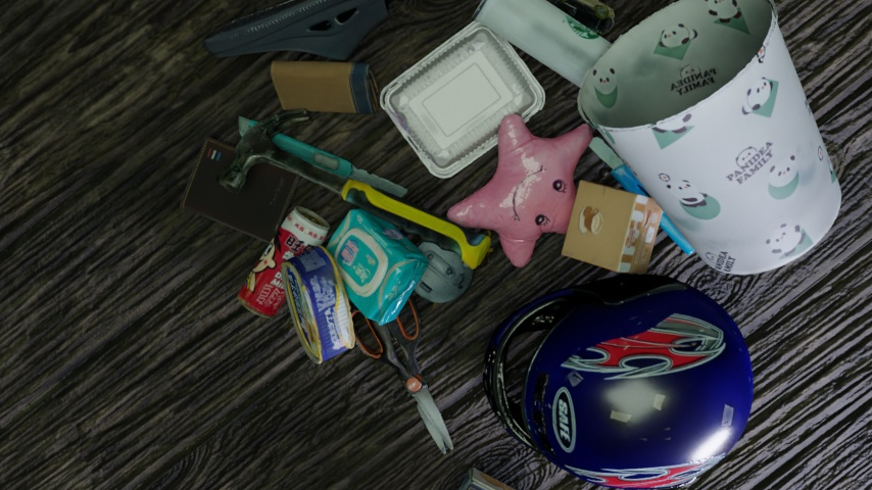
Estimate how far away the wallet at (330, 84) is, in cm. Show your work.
Edge pixels: (272, 84), (376, 88)
Real size ≈ 12.3 cm
Apparent size = sqrt((376 - 272)^2 + (88 - 84)^2) = 104 px
Focal length ≈ 940 px
Depth = focal length * real size / apparent size = 940 * 12.3 / 104 = 111.2 cm
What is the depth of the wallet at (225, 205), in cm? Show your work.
Edge pixels: (193, 170), (289, 209)
Real size ≈ 12.8 cm
Apparent size = sqrt((289 - 193)^2 + (209 - 170)^2) = 104 px
Depth = focal length * real size / apparent size = 940 * 12.8 / 104 = 115.7 cm
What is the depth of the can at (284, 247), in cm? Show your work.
Edge pixels: (314, 212), (250, 311)
Real size ≈ 14.5 cm
Apparent size = sqrt((314 - 250)^2 + (311 - 212)^2) = 118 px
Depth = focal length * real size / apparent size = 940 * 14.5 / 118 = 115.5 cm
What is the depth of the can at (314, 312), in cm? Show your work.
Edge pixels: (303, 252), (334, 357)
Real size ≈ 13.2 cm
Apparent size = sqrt((334 - 303)^2 + (357 - 252)^2) = 109 px
Depth = focal length * real size / apparent size = 940 * 13.2 / 109 = 113.8 cm
